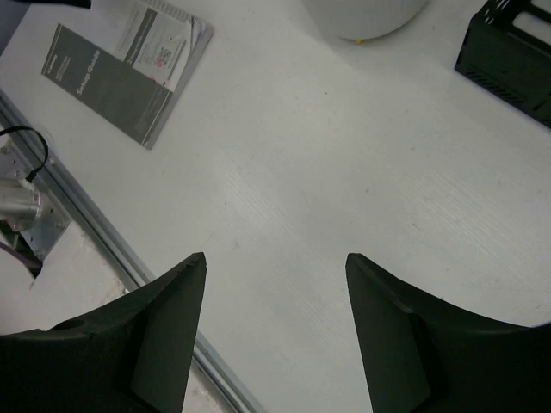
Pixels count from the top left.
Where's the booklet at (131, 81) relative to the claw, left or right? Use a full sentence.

To reach the booklet at (131, 81), the hand has to go left.

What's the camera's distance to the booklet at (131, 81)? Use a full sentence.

The depth of the booklet at (131, 81) is 0.475 m.

